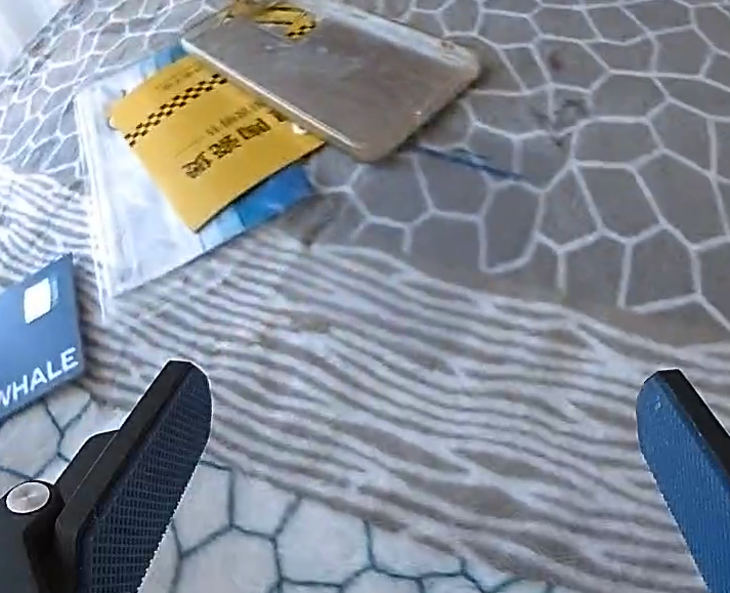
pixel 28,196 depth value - 31 cm.
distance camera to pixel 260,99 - 29 cm.
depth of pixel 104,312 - 25 cm.
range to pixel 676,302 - 19 cm.
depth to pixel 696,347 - 18 cm.
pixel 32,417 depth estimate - 23 cm.
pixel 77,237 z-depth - 28 cm.
